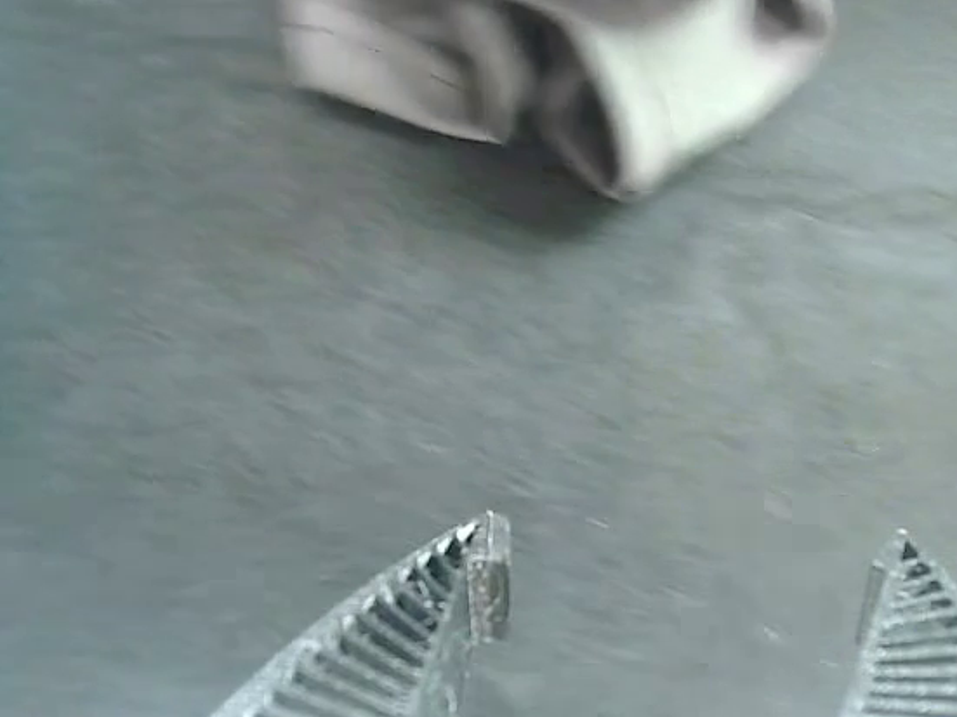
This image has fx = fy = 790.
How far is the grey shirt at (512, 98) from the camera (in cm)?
19.6
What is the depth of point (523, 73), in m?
0.18
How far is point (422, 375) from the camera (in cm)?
16.1
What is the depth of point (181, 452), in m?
0.15
